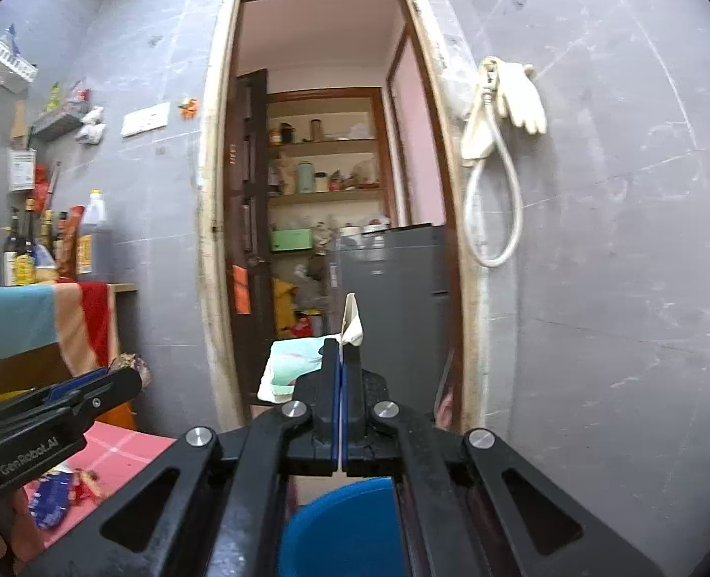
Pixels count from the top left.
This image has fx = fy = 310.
Question: Estimate the distance from the camera to the wrapper at column 291, row 367. A rough figure will do. Answer in a sentence.
Answer: It's roughly 13 centimeters from the lens.

Question: Pick the farther one: the point at column 421, row 437 or the point at column 464, row 392. Tell me briefly.
Answer: Looks like the point at column 464, row 392.

Question: Of the point at column 552, row 404 and the point at column 397, row 14, which sits deeper in the scene? Tell me briefly.
Answer: the point at column 397, row 14

Question: Please compare the point at column 306, row 79 and the point at column 372, row 425 and say which is nearer to the camera. Answer in a sentence.
Answer: It looks like the point at column 372, row 425 is nearer.

Question: Depth to the point at column 185, row 206, please. A rough figure will do. Answer in a sentence.
Answer: The camera is 70 centimeters from the point at column 185, row 206.

